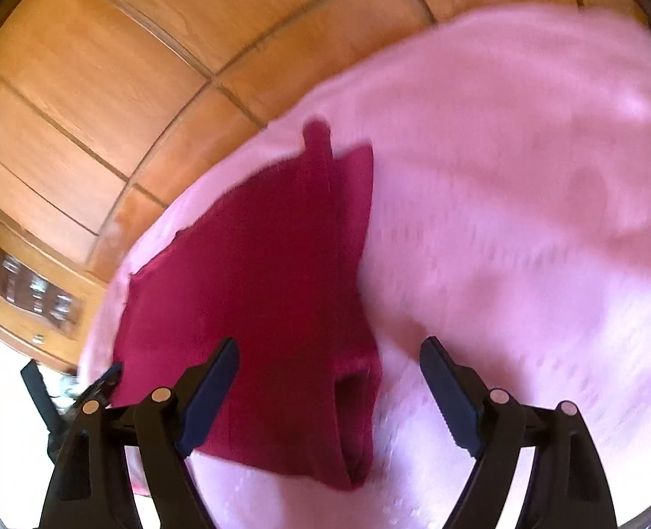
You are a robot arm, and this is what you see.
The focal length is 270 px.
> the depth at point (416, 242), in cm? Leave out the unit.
13.6
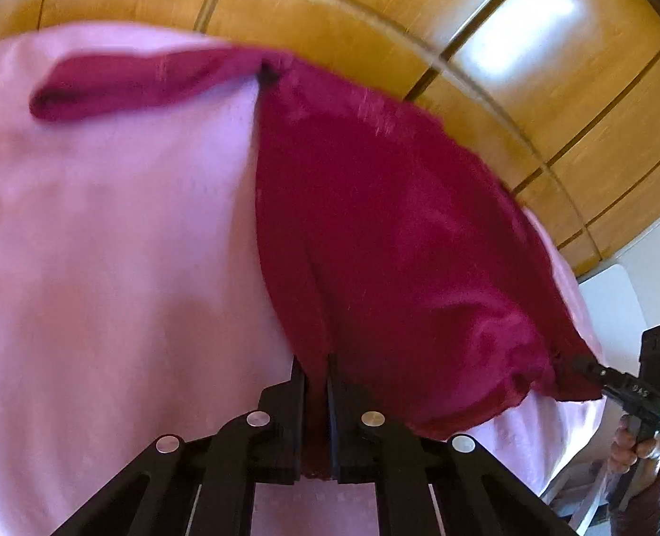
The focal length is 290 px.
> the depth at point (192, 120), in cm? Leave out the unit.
16.4
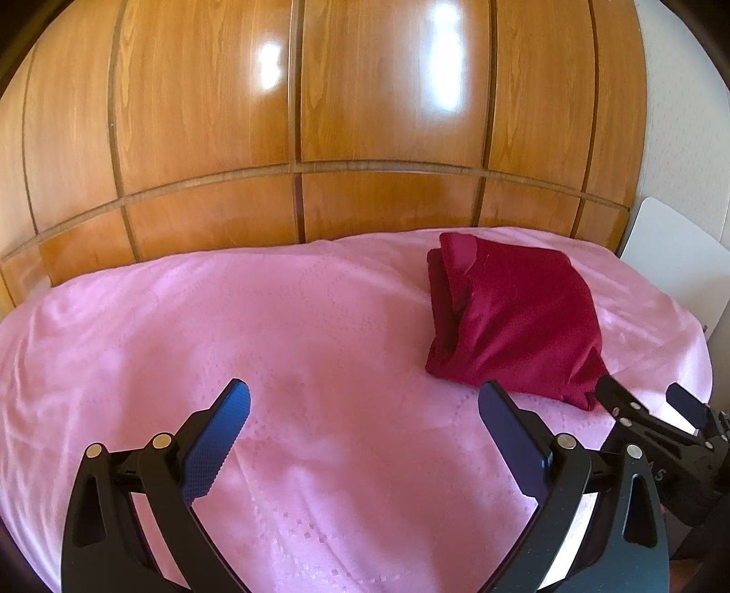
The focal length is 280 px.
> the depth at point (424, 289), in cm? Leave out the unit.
37.4
